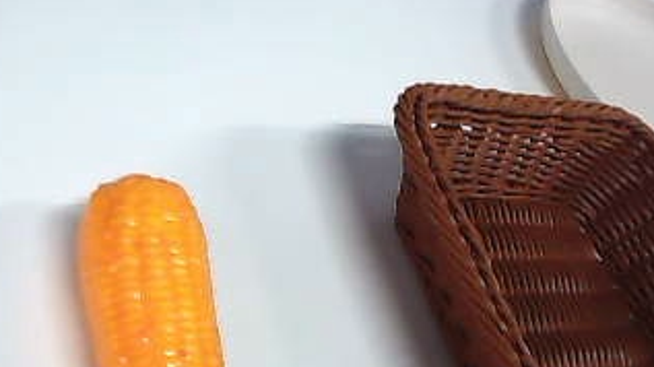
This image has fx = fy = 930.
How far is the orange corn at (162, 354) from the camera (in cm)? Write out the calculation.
Physical span ≈ 4.4 cm
Edges: (97, 364), (220, 347)
Span in pixels = √((220 − 97)² + (364 − 347)²) = 124 px
Distance = focal length × physical span / span in pixels = 930 × 4.4 / 124 = 33.0 cm
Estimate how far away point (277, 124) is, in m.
0.49
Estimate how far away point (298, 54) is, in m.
0.53
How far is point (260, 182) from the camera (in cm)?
45.7
